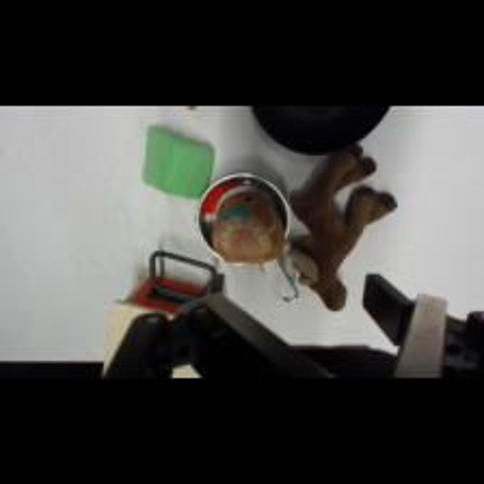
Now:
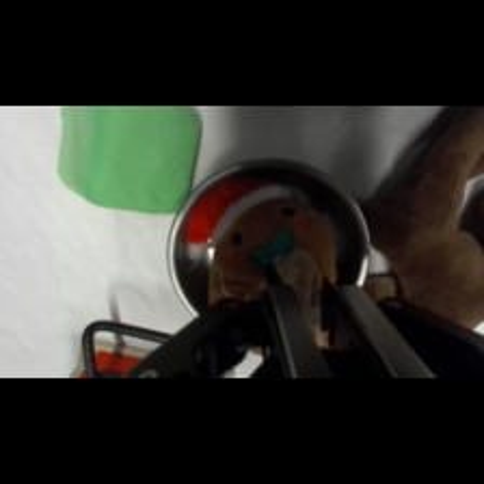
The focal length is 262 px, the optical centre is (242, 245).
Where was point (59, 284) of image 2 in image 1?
[132, 235]
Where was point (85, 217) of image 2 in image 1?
[151, 198]
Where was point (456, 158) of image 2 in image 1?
[329, 177]
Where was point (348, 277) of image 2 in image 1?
[281, 231]
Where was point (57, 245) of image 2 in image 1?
[134, 213]
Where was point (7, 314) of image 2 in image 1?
[100, 252]
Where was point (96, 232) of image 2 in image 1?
[155, 206]
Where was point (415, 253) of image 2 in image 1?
[313, 221]
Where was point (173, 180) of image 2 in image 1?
[199, 181]
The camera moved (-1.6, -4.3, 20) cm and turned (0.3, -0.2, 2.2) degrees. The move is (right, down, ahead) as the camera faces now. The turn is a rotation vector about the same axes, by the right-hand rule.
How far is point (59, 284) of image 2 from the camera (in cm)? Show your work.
Match in image 1: (132, 235)
Lens distortion: small
With the camera's turn undone = (132, 235) rotated by (-0.3, 0.2, -2.2) degrees = (133, 241)
Parallax in x = 133 - 59 = 74 px
Pixels from centre = 133 - 242 = -109 px
Depth = (focal length · move right - pixels from centre · move ahead) / parallax = (262 · (-1.6) - (-109) · 20) / 74 = (-419.2 - (-2180)) / 74 = 1760.8 / 74 = 23.8 cm
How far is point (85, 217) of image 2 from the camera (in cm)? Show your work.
Match in image 1: (151, 198)
Lens distortion: small
With the camera's turn undone = (151, 198) rotated by (-0.3, 0.2, -2.2) degrees = (150, 203)
Parallax in x = 150 - 85 = 65 px
Pixels from centre = 150 - 242 = -92 px
Depth = (focal length · move right - pixels from centre · move ahead) / parallax = (262 · (-1.6) - (-92) · 20) / 65 = (-419.2 - (-1840)) / 65 = 1420.8 / 65 = 21.9 cm
